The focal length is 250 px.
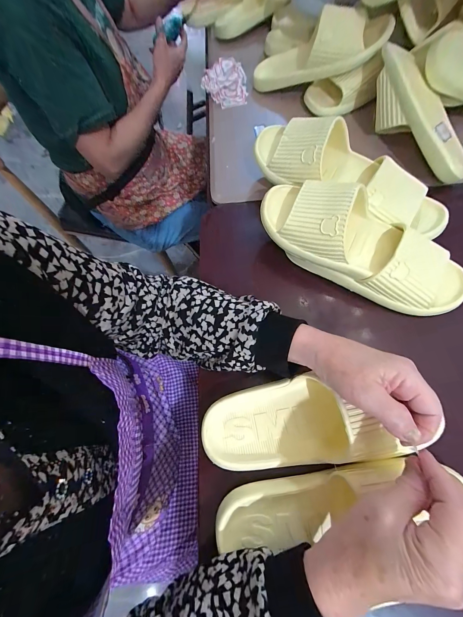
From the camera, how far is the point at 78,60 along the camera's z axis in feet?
1.497

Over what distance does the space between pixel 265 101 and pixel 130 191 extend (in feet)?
1.404

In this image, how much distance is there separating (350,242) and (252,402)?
0.260 meters

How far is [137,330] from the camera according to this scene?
11.57 inches

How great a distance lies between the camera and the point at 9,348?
16.3 centimetres

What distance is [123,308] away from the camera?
263 millimetres

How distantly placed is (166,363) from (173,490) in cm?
22.5

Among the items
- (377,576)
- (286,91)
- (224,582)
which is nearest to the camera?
(377,576)

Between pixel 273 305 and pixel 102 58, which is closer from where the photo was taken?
pixel 273 305

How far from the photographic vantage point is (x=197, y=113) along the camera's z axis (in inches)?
63.14

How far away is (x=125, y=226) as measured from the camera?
30.55 inches

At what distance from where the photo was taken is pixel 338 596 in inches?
7.20

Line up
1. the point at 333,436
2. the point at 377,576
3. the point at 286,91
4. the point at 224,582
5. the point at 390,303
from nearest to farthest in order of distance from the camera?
1. the point at 377,576
2. the point at 224,582
3. the point at 333,436
4. the point at 390,303
5. the point at 286,91

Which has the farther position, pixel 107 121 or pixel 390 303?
pixel 107 121

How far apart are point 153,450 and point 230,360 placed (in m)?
0.245

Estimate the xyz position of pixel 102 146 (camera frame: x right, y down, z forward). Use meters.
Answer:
(-0.285, -0.358, 0.547)

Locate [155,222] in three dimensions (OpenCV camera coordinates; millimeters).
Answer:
(-239, -269, 777)

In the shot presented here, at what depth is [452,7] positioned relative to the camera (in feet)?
1.496

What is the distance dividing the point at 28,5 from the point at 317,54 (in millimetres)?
487

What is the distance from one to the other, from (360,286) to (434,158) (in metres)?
0.281

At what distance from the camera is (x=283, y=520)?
0.265 metres

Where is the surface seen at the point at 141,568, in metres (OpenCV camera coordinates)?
(-0.142, 0.413, 0.391)

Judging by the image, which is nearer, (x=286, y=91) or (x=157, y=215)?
(x=286, y=91)
